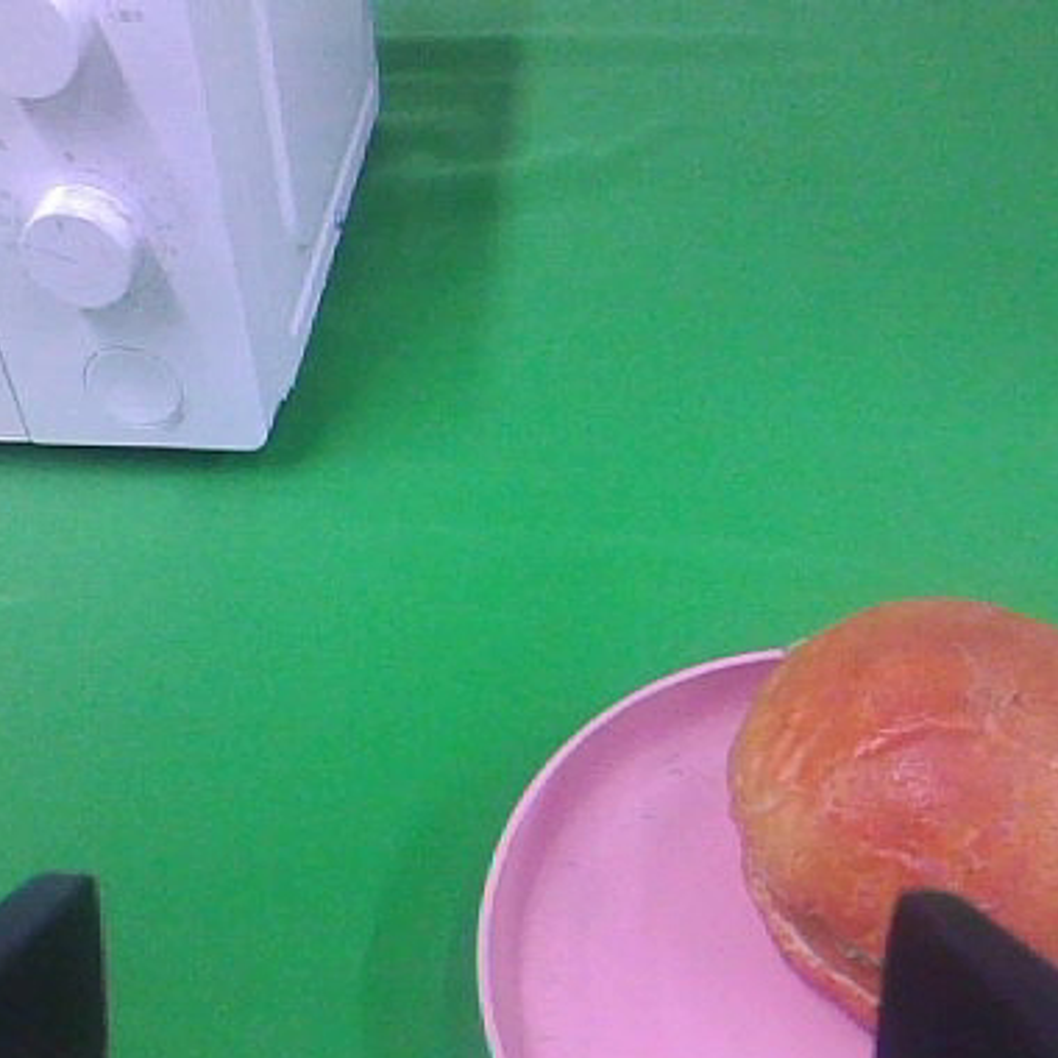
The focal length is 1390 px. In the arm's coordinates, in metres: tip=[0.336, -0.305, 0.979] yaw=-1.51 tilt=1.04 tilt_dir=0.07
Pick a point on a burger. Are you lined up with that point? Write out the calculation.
Burger: pixel (942, 744)
Where the gripper would land if lowered straight down: below the image
Gap right in the image ≈ 0.103 m
Gap up in the image ≈ 0.125 m
Image right, in the arm's axes = (cos(yaw), sin(yaw)) = (cos(-1.51), sin(-1.51)) = (0.061, -0.998)
Image up, in the arm's axes = (-sin(yaw), cos(yaw)) = (0.998, 0.061)
Move = gap right × image right + gap up × image up = 0.103 × (0.061, -0.998) + 0.125 × (0.998, 0.061) = (0.131, -0.095) m
Target = tip + move = (0.336, -0.305) + (0.131, -0.095) = (0.467, -0.400) m
Distance to move = √(0.131² + (-0.095)²) = 0.162 m
Lined up (within 0.02 m)? 0.162 ≥ 0.02, so no
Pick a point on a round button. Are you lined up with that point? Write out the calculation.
Round button: pixel (132, 382)
Where the gripper would land if lowered straight down: below the image
Gap right in the image ≈ -0.131 m
Gap up in the image ≈ 0.337 m
Image right, in the arm's axes = (cos(yaw), sin(yaw)) = (cos(-1.51), sin(-1.51)) = (0.061, -0.998)
Image up, in the arm's axes = (-sin(yaw), cos(yaw)) = (0.998, 0.061)
Move = gap right × image right + gap up × image up = -0.131 × (0.061, -0.998) + 0.337 × (0.998, 0.061) = (0.328, 0.151) m
Target = tip + move = (0.336, -0.305) + (0.328, 0.151) = (0.664, -0.154) m
Distance to move = √(0.328² + 0.151²) = 0.361 m
Lined up (within 0.02 m)? 0.361 ≥ 0.02, so no
